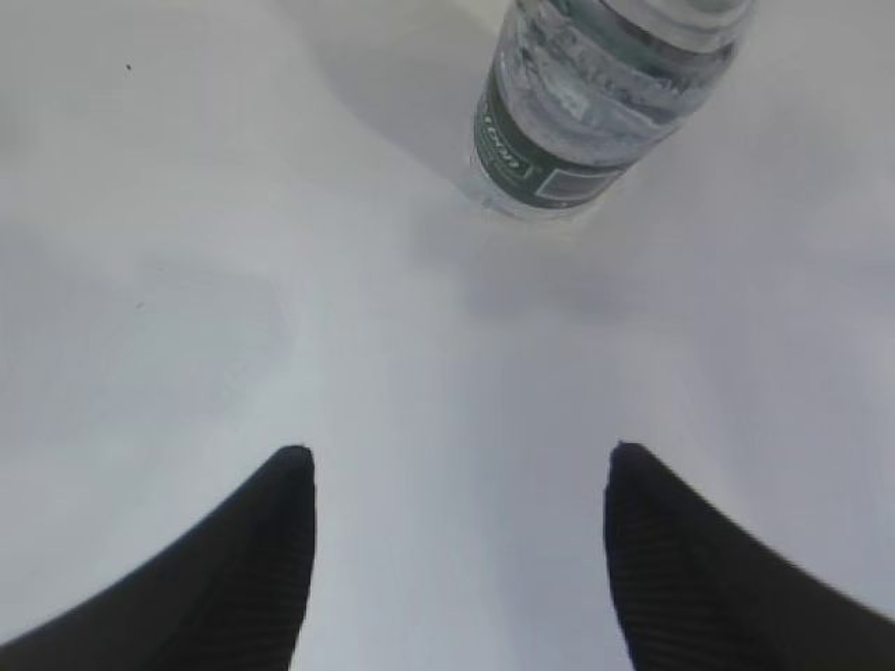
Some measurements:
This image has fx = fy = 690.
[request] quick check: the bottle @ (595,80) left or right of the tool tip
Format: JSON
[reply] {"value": "right"}
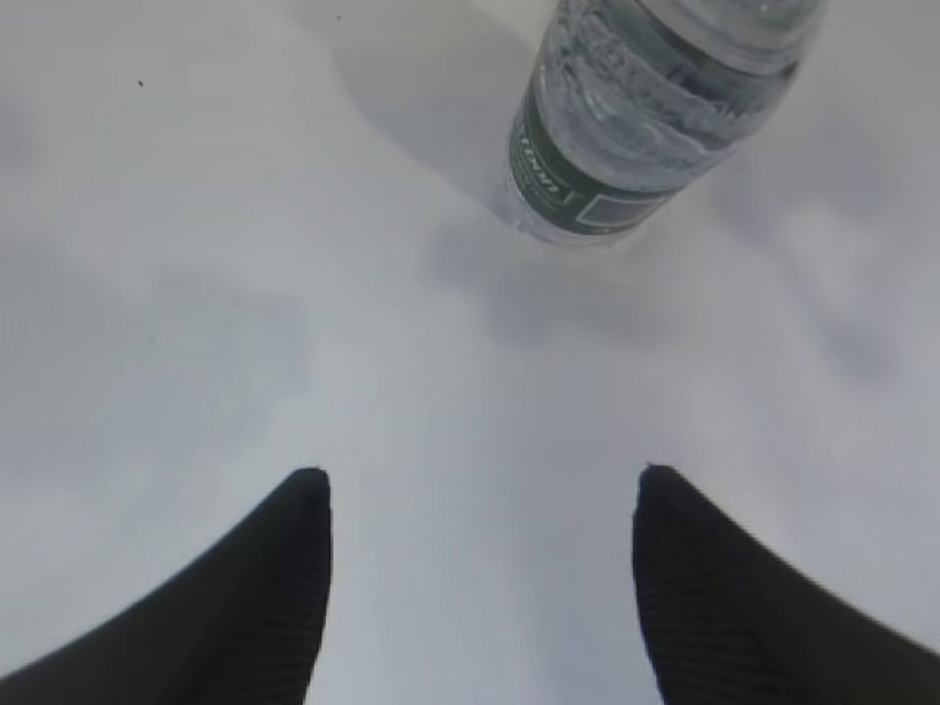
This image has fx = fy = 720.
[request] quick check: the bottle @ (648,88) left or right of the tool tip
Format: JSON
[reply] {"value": "right"}
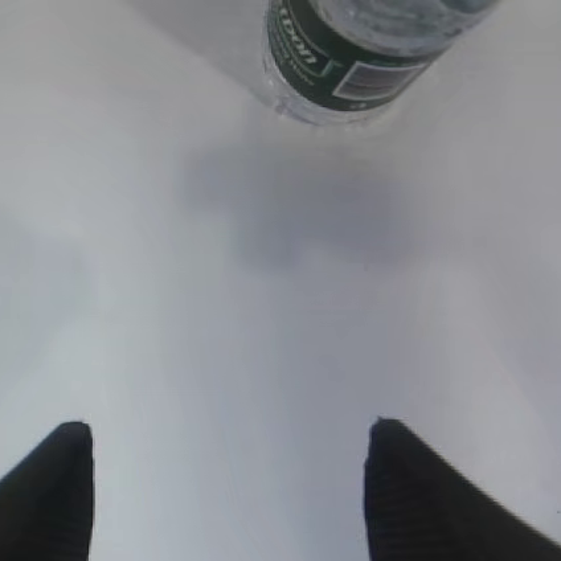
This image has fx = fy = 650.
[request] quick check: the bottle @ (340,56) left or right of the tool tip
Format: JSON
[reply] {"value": "right"}
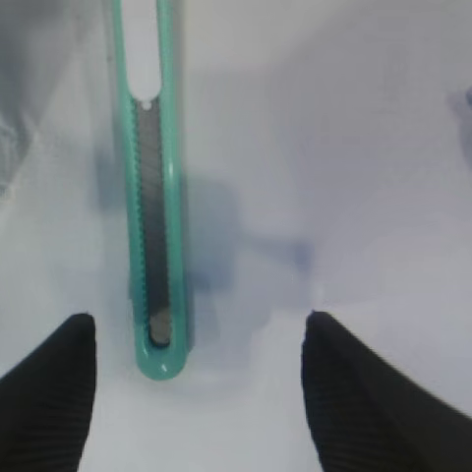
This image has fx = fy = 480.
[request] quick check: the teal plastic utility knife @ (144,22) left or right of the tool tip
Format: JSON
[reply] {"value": "left"}
